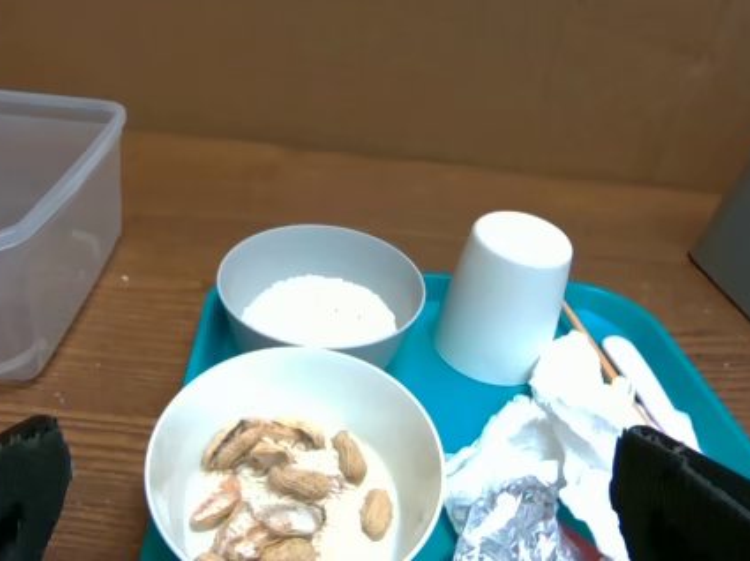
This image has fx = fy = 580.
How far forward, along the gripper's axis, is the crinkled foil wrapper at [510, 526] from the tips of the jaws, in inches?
3.4 inches
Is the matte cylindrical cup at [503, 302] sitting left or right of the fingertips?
right
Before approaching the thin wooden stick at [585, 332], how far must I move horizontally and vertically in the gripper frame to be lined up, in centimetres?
right: 15.0 centimetres / down: 13.2 centimetres
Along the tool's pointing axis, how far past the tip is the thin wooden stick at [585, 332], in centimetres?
22.4 centimetres
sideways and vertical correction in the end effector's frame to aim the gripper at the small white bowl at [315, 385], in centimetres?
left: 1.3 centimetres / down: 11.4 centimetres
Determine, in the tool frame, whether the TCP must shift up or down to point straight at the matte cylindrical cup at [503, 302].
down
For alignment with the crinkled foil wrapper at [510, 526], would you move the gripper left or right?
right
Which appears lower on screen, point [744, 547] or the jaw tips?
point [744, 547]
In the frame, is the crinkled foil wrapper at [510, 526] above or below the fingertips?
below
